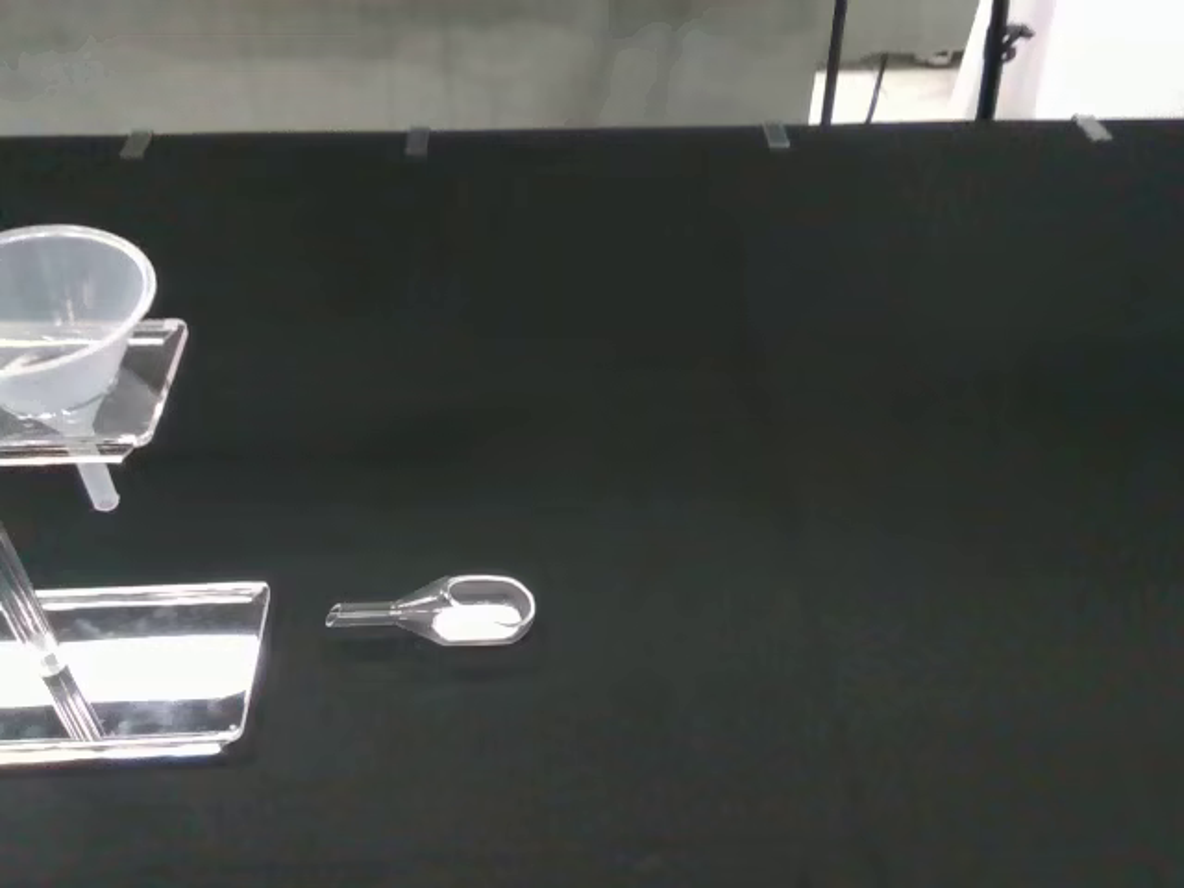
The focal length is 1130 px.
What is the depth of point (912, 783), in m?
0.528
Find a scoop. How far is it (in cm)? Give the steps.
Pixel: (446, 613)
Endpoints: (330, 610), (535, 610)
Apparent span = 535 - 330 = 205 px
True span ~ 10.8 cm
Depth = focal length * true span / apparent span = 1130 * 10.8 / 205 = 59.5 cm
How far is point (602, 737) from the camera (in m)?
0.542
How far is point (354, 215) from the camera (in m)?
0.889
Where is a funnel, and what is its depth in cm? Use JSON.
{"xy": [65, 317], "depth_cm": 44.9}
